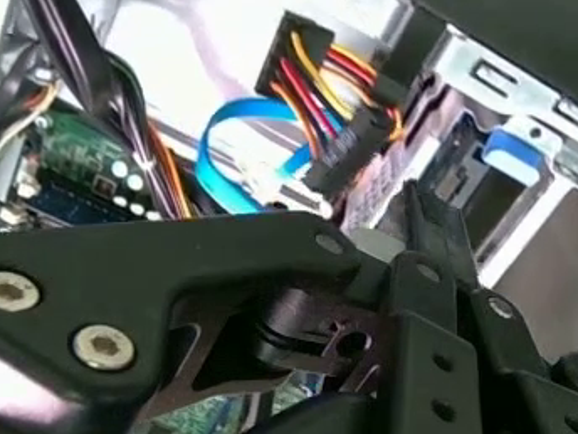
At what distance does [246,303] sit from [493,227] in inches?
4.63

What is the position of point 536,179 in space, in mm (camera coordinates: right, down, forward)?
(70, -11, 182)

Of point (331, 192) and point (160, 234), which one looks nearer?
point (160, 234)

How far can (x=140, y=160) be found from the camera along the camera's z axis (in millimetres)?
294

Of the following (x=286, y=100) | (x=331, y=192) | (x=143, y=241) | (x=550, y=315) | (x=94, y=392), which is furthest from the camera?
(x=550, y=315)

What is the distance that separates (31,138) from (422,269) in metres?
0.28

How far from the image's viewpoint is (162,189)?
0.30 metres

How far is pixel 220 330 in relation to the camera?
11.2cm

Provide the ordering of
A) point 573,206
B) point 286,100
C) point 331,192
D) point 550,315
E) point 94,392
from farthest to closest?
point 573,206 → point 550,315 → point 286,100 → point 331,192 → point 94,392

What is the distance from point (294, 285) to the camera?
0.354ft

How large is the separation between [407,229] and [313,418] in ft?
0.23

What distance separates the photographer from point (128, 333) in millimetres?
79

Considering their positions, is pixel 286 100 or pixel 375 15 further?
pixel 286 100

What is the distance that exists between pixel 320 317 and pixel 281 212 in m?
0.02

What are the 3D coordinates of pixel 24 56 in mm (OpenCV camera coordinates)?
(-97, -59, 266)

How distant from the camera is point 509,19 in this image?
0.15 meters

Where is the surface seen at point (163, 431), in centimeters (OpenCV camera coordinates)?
(-8.2, 14.2, 44.5)

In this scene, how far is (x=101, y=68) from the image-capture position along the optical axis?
23.2 centimetres

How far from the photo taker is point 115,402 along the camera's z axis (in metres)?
0.07

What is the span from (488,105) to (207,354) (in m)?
0.10

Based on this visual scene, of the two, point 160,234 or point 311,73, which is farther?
point 311,73

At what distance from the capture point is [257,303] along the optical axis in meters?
0.11

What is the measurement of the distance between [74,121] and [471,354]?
29.9 centimetres
